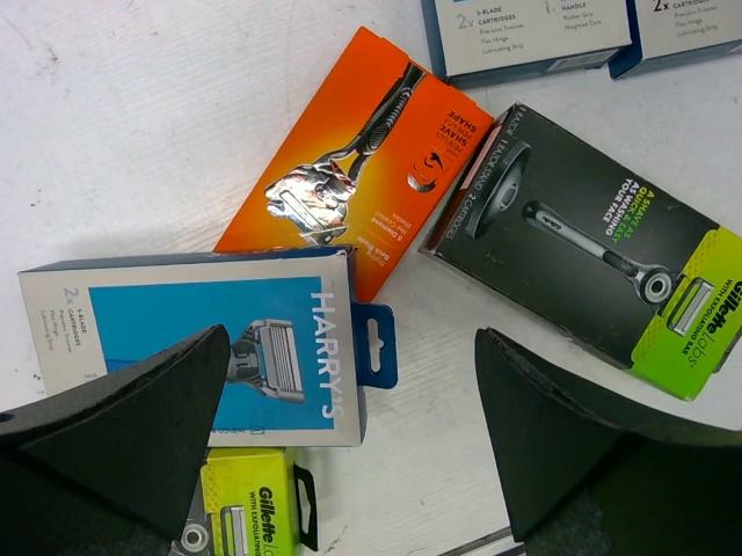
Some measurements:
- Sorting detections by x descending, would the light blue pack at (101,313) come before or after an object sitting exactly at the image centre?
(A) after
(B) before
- (A) after
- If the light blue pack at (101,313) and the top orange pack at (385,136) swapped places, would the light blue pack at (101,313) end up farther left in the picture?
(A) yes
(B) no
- (B) no
